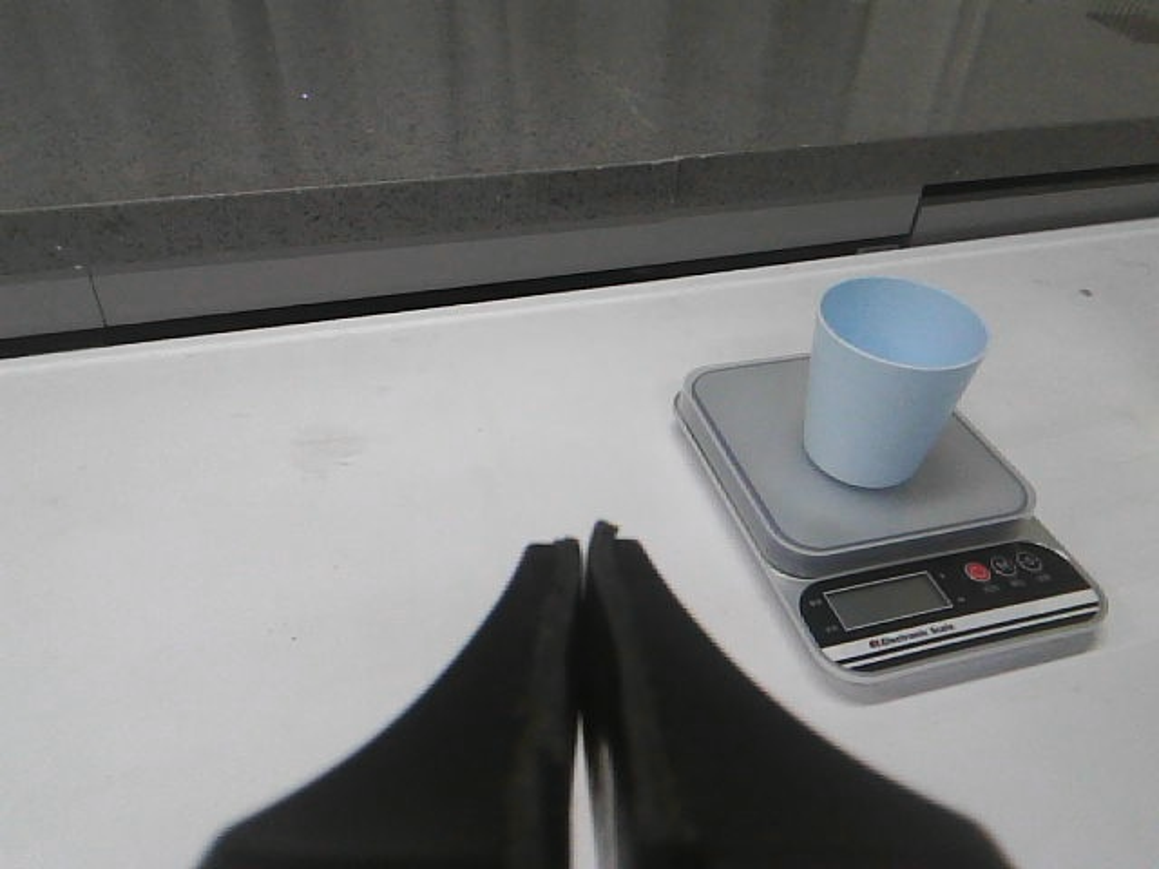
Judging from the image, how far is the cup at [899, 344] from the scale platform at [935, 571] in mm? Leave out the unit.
110
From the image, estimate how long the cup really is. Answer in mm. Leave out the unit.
101
